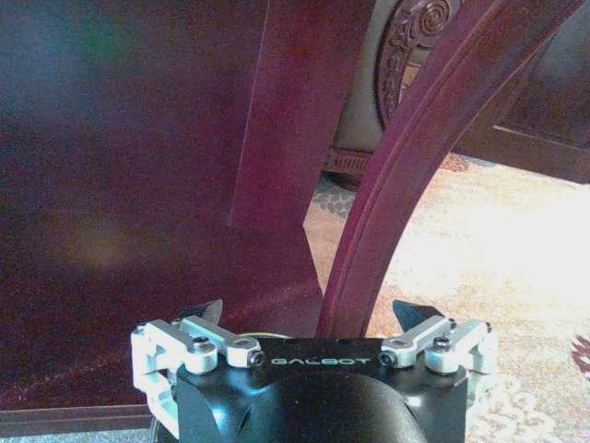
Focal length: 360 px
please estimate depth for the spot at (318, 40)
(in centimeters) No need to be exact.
63

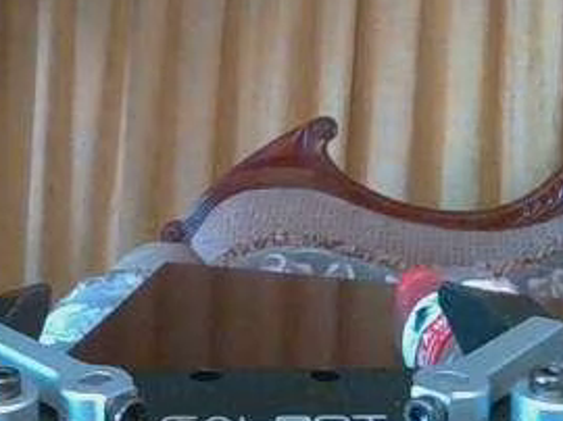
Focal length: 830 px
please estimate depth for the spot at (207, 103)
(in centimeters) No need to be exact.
234

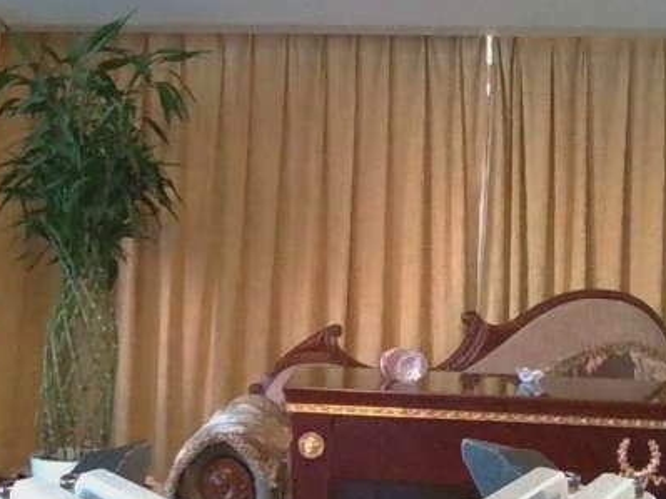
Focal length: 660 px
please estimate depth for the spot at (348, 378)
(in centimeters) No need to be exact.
127

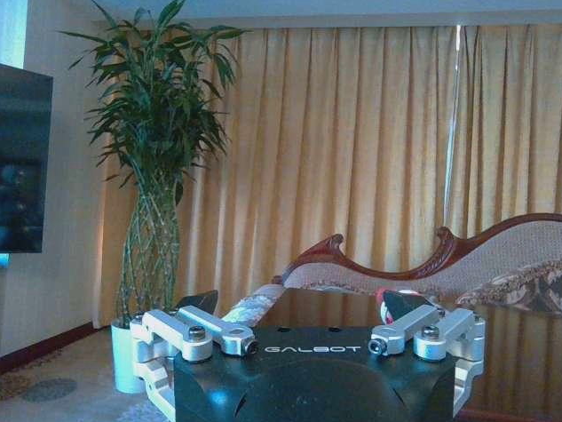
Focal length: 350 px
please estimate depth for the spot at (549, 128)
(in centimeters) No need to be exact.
226

